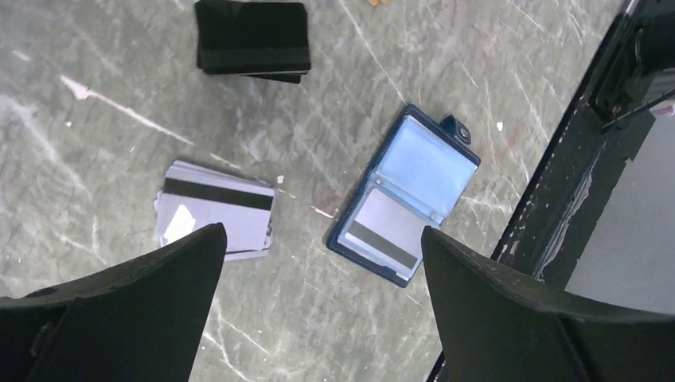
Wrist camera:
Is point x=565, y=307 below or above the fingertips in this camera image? Below
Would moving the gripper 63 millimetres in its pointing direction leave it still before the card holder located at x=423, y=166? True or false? True
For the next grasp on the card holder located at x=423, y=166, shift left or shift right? Right
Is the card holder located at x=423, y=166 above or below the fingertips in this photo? Above
